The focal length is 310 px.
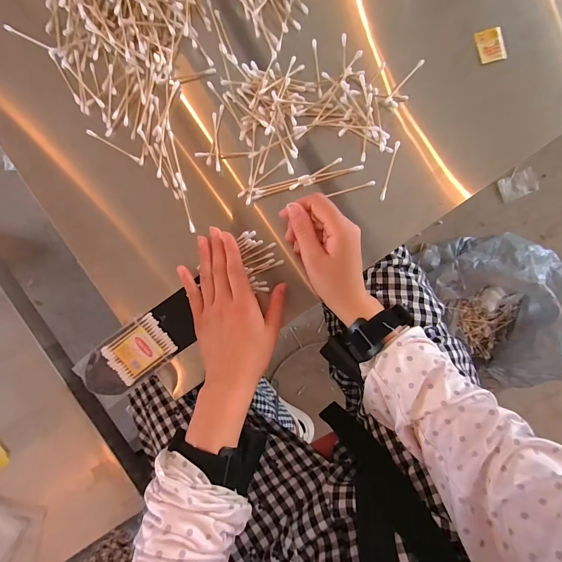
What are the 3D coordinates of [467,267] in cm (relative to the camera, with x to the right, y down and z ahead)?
(43.3, -3.1, 70.7)

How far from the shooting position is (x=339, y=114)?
35.6 cm

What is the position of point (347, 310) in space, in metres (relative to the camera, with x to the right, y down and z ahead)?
(0.067, 0.029, 0.305)

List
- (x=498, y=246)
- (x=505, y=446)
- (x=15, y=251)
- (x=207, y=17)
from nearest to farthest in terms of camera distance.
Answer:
(x=505, y=446), (x=207, y=17), (x=498, y=246), (x=15, y=251)

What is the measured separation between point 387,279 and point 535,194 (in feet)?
2.567

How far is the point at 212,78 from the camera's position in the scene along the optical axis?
1.185 ft

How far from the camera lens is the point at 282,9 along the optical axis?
358mm

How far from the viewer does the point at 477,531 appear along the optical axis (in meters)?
0.249

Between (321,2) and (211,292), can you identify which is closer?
(211,292)

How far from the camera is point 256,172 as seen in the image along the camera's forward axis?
35.6 cm

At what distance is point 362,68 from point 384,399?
14.31 inches

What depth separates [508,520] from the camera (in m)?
0.227

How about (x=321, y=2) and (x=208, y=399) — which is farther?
(x=321, y=2)

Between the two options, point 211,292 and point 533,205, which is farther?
point 533,205

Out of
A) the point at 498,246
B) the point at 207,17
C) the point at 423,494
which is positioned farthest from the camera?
the point at 498,246

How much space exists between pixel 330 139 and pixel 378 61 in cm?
10.0

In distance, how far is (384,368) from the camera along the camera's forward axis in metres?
0.280

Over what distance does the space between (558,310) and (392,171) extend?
0.568 metres

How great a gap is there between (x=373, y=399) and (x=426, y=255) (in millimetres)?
593

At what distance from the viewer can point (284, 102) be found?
1.135ft

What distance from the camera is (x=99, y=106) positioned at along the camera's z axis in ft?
1.179

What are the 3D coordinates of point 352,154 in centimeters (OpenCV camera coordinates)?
(8.5, -15.0, 36.1)

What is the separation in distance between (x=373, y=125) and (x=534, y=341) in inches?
25.52
